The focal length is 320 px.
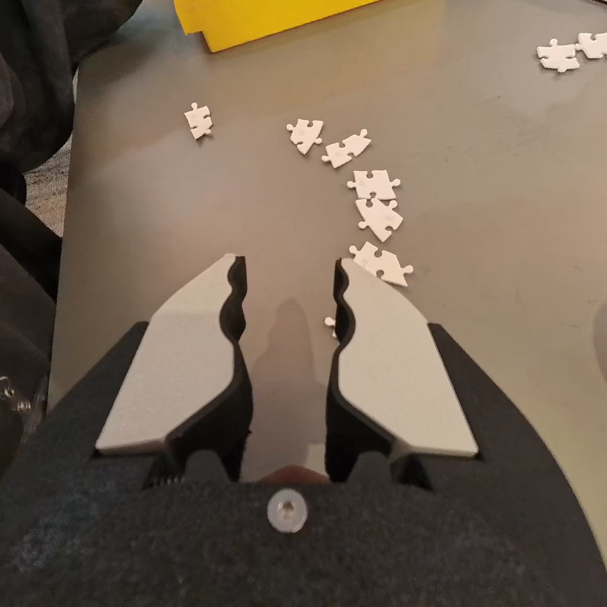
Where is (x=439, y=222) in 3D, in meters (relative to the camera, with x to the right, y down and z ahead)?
(0.098, -0.060, 0.236)

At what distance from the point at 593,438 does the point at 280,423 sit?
17.0 cm

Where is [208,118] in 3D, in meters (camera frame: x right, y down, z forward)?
(-0.091, -0.178, 0.295)

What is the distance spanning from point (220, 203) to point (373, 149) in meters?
0.136

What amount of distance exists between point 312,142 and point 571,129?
0.656 feet

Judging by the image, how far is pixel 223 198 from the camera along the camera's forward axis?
263 millimetres

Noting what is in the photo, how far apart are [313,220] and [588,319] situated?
186 millimetres

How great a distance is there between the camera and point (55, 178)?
122.2cm

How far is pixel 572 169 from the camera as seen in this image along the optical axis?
23.9cm

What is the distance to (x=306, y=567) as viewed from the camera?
0.045m

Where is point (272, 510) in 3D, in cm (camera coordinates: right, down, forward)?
(-0.5, 3.2, 5.1)

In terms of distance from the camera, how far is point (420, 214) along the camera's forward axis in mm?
239

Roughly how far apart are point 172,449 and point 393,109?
31.1 cm

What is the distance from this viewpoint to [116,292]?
243 millimetres

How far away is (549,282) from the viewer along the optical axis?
21.3 centimetres

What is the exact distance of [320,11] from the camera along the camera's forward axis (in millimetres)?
320

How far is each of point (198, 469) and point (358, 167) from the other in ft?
0.837

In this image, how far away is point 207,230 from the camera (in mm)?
254
